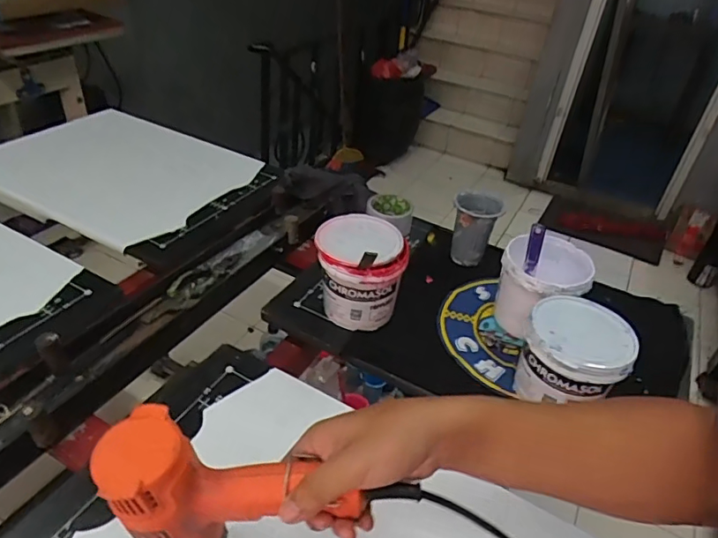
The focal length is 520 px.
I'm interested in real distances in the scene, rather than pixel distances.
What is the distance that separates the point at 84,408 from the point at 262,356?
1.052m

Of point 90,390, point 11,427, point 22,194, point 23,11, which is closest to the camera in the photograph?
point 11,427

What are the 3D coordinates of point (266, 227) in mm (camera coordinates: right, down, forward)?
(-178, -81, 1006)

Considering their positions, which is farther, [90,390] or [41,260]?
[41,260]

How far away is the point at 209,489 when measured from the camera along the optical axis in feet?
1.230

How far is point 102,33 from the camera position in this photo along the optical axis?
1.845 m

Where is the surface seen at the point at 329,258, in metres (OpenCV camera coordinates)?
(-0.041, -0.014, 0.727)

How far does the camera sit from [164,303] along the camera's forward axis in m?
0.780

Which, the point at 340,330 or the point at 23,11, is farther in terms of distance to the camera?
the point at 23,11

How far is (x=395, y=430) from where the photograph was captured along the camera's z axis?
0.350 meters

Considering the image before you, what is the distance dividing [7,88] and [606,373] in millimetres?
2188

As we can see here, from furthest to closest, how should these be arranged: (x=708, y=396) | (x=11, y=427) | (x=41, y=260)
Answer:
1. (x=708, y=396)
2. (x=41, y=260)
3. (x=11, y=427)

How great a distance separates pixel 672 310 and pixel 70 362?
0.958 metres

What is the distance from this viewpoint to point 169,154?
1.217 m

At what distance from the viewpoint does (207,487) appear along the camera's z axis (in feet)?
1.231

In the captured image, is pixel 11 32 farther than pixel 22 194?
Yes

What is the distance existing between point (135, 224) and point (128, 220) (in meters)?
0.023

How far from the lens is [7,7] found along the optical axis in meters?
1.672

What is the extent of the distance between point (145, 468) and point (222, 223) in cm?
75.6

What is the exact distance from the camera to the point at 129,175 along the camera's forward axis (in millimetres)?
1133

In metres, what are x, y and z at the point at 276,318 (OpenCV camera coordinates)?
(-0.126, 0.076, 0.795)

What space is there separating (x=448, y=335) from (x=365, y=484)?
1.586 feet

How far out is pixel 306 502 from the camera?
0.343 m
